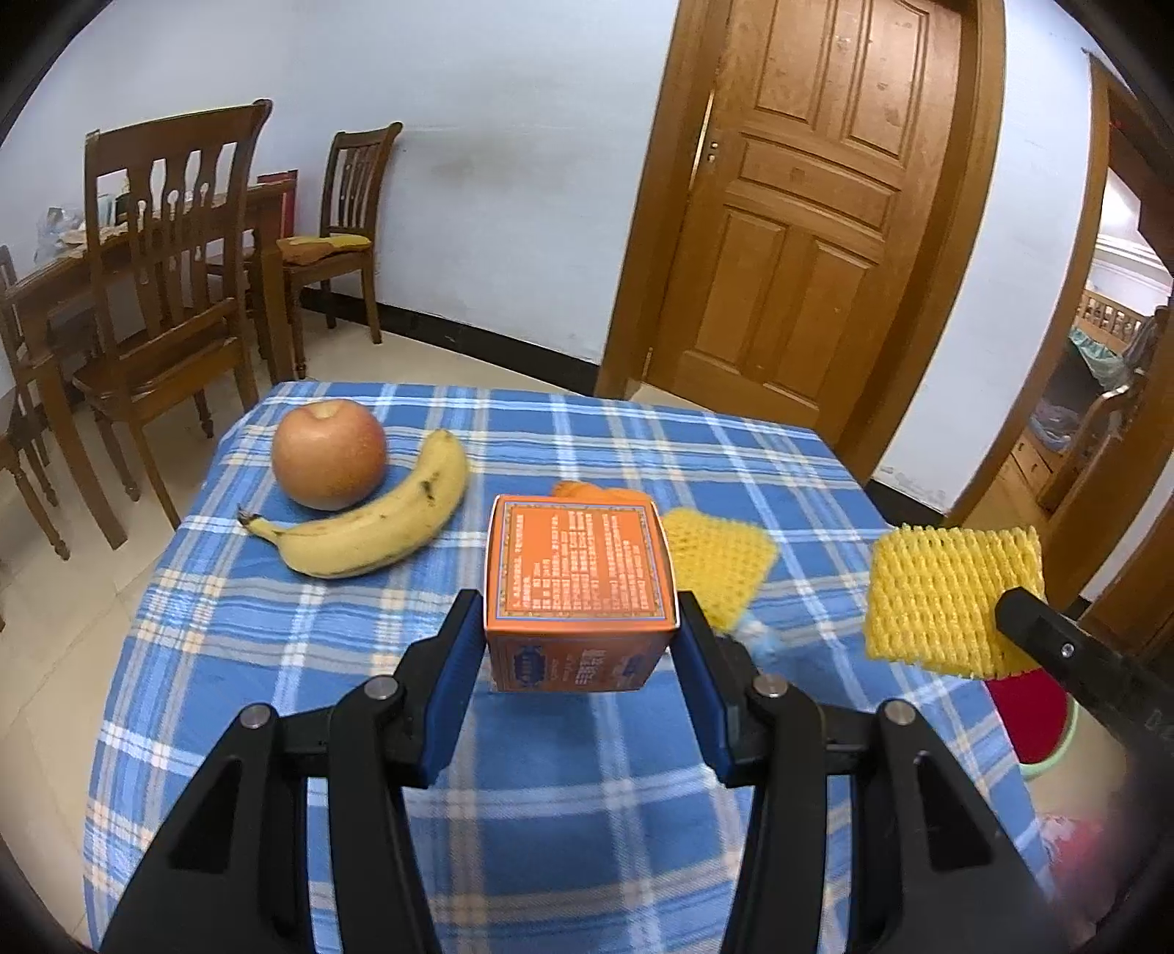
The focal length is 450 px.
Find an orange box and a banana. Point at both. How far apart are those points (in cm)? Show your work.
Orange box: pixel (580, 591), depth ≈ 10.8 cm
Banana: pixel (356, 541), depth ≈ 20.3 cm
Gap across the image ≈ 11.1 cm
Depth gap = 20.3 - 10.8 = 9.5 cm
Straight-line distance = sqrt(gap across the image^2 + depth gap^2) = sqrt(11.1^2 + 9.5^2) = 14.6 cm
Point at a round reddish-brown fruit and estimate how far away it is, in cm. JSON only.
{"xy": [328, 445], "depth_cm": 21.8}
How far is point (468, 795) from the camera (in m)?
0.147
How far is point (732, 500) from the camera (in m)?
0.332
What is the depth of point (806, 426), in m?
1.480
